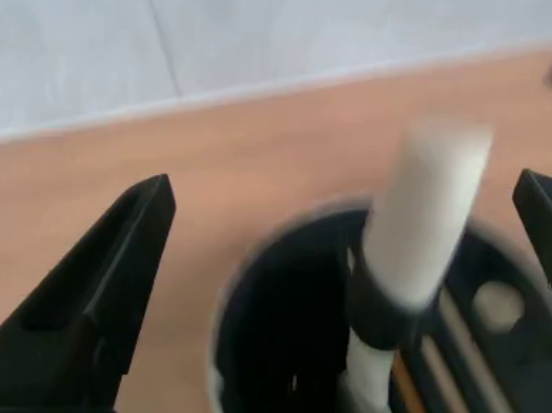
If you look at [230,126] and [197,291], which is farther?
[230,126]

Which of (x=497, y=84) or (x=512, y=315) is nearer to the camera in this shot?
(x=512, y=315)

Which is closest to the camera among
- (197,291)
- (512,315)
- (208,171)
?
(512,315)

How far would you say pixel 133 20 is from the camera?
588 mm

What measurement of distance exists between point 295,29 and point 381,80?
15.4 centimetres

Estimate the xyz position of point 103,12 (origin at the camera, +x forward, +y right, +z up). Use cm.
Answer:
(57.4, -20.8, 23.6)

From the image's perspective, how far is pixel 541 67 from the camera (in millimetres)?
696

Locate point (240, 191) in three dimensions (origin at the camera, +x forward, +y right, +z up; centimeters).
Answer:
(53.4, -4.0, 1.7)

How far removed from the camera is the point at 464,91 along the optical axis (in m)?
0.663

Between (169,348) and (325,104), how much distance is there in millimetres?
394

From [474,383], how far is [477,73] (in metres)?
0.642

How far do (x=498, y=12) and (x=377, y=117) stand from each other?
0.268m

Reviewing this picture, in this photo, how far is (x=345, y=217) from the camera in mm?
229

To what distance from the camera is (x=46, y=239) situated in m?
0.501

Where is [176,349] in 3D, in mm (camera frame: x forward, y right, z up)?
(405, -85, -124)

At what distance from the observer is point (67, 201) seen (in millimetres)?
539

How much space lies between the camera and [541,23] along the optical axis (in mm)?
702

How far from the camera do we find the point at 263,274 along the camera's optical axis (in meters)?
0.213

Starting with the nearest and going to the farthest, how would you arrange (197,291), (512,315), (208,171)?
1. (512,315)
2. (197,291)
3. (208,171)

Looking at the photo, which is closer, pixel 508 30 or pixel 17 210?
pixel 17 210

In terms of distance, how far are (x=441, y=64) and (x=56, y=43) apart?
55.0 centimetres

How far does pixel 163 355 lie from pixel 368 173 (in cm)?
30.3

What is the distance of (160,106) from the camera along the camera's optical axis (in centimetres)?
66.4
